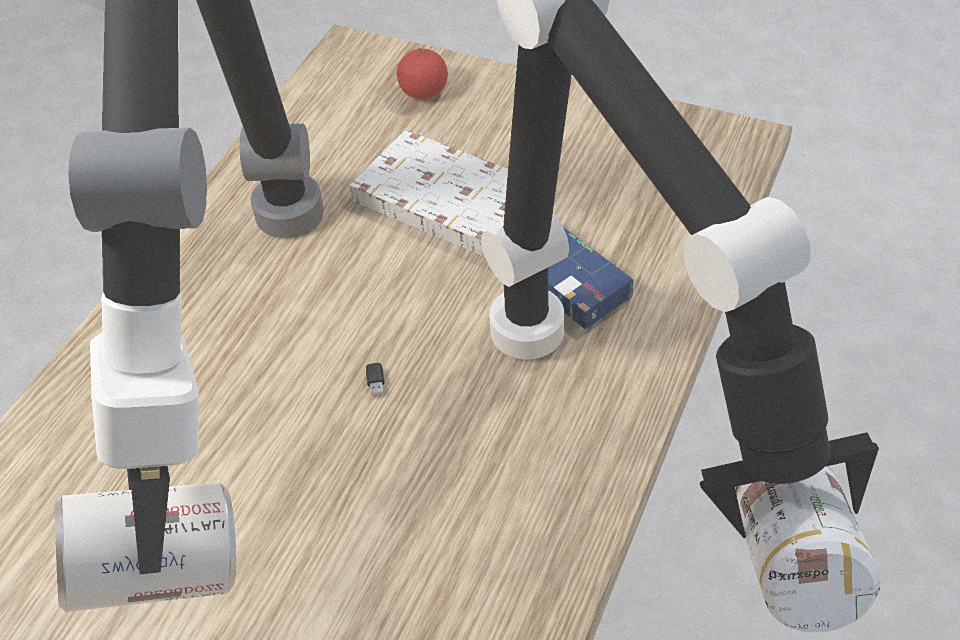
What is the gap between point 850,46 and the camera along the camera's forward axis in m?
2.97

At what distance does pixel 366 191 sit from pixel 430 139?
4.23 inches

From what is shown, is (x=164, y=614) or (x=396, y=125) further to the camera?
(x=396, y=125)

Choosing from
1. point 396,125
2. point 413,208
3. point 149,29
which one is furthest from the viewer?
point 396,125

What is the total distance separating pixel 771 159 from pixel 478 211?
13.50 inches

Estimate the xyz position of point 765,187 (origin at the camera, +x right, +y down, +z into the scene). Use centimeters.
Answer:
(31.4, -14.6, 131.5)

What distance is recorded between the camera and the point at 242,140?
1.23 meters

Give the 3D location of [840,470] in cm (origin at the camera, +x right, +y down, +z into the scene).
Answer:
(65.0, 27.1, 215.4)

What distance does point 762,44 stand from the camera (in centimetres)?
299.7

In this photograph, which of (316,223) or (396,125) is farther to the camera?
(396,125)

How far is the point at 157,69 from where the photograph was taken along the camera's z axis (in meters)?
0.70

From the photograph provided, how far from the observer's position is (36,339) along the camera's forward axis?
8.057 feet

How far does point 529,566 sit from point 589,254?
13.82 inches

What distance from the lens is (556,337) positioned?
3.805ft

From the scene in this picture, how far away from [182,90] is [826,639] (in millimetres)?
1997

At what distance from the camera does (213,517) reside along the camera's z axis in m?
0.77

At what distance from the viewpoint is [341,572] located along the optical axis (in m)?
1.02
